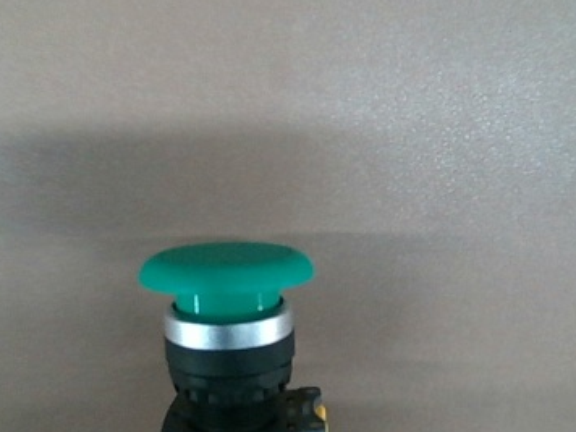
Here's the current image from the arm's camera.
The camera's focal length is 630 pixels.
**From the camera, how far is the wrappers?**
This photo doesn't show any wrappers.

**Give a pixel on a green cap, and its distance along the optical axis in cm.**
(227,271), 13.1cm

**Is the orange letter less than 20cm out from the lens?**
I can't see the orange letter here.

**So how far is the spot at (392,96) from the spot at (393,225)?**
distance from the spot at (392,96) to the spot at (393,225) is roughly 3.5cm

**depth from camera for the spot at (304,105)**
Relative to the camera, the spot at (304,105) sits at a depth of 17.1cm.

